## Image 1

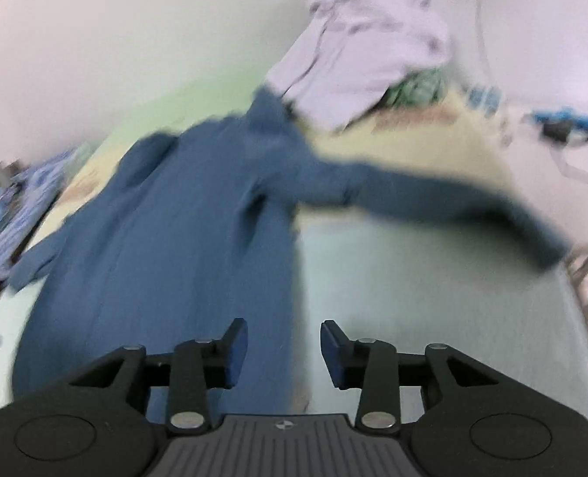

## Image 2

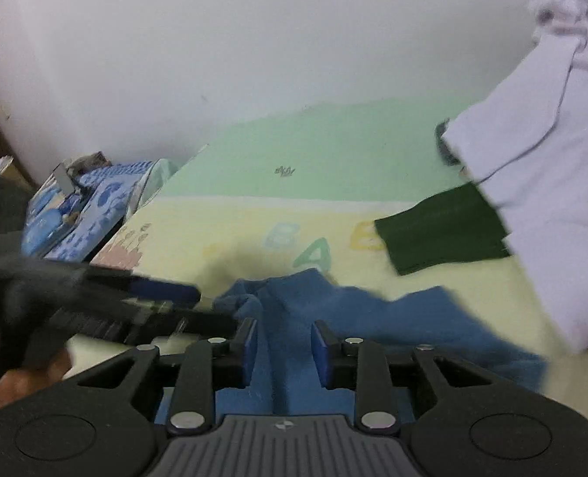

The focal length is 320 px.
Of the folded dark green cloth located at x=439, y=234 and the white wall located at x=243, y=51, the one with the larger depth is the white wall.
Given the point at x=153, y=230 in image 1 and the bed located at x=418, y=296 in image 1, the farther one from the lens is the point at x=153, y=230 in image 1.
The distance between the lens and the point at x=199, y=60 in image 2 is 55.0 cm.
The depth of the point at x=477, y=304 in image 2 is 20.0 cm.
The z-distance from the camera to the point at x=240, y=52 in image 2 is 50.5 cm.
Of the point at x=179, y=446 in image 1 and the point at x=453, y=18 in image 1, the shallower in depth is the point at x=179, y=446 in image 1.
